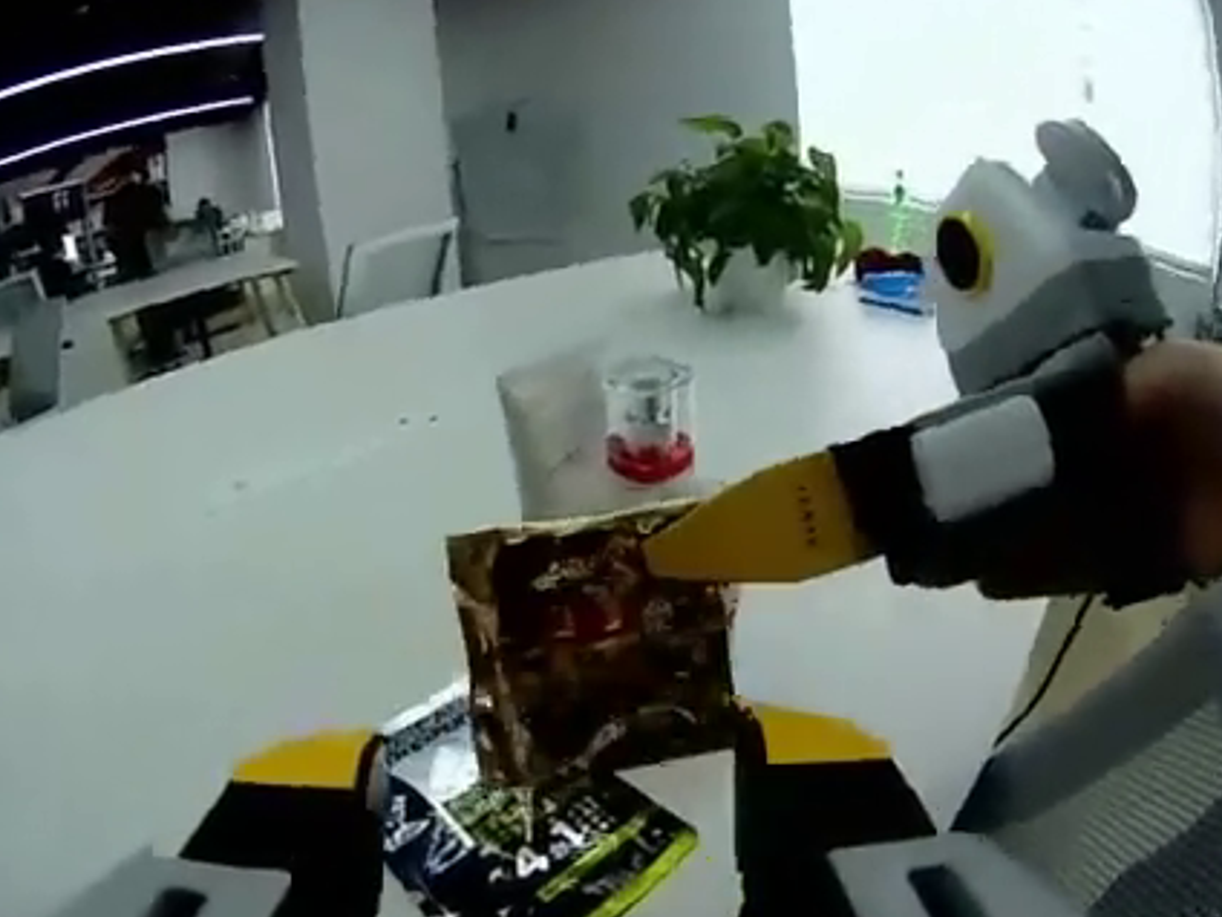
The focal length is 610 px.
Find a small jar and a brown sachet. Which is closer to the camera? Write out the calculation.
Small jar: pixel (647, 416), depth ≈ 28.4 cm
Brown sachet: pixel (592, 650), depth ≈ 13.6 cm
Depths: 13.6 < 28.4
Answer: brown sachet
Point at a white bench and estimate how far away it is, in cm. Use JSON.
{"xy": [148, 589], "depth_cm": 40.9}
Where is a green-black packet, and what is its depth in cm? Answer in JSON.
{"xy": [540, 843], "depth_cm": 22.9}
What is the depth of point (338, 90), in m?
2.428
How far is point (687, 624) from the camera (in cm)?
13.7
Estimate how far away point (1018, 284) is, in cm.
12.7
